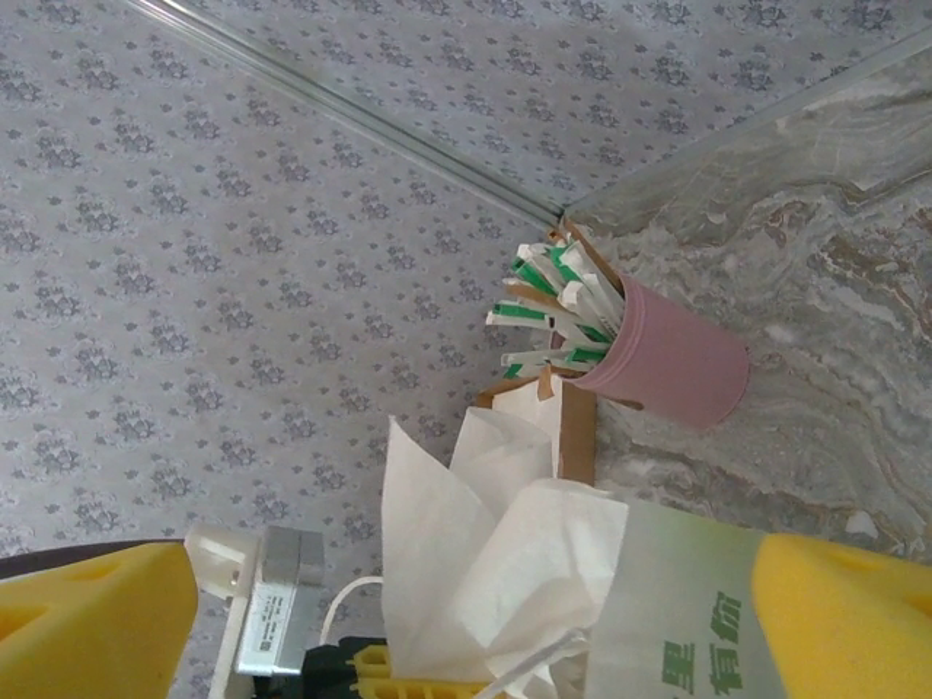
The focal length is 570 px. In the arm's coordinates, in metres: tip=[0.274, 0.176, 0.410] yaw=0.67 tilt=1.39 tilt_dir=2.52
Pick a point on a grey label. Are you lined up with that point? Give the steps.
Grey label: pixel (278, 625)
Spot straight below the gripper: right of the picture
Offset right in the picture ~ -0.136 m
Offset up in the picture ~ 0.033 m
Picture right, in the arm's axes = (cos(yaw), sin(yaw)) = (cos(0.67), sin(0.67)) = (0.784, 0.621)
Picture up, in the arm's axes = (-sin(yaw), cos(yaw)) = (-0.621, 0.784)
Move = offset right * picture right + offset up * picture up = -0.136 * (0.784, 0.621) + 0.033 * (-0.621, 0.784) = (-0.127, -0.059) m
New position = tip + move = (0.274, 0.176) + (-0.127, -0.059) = (0.147, 0.117) m
Length of the move = sqrt((-0.127)**2 + (-0.059)**2) = 0.140 m
Lined up (within 0.02 m)? 0.140 >= 0.02, so no
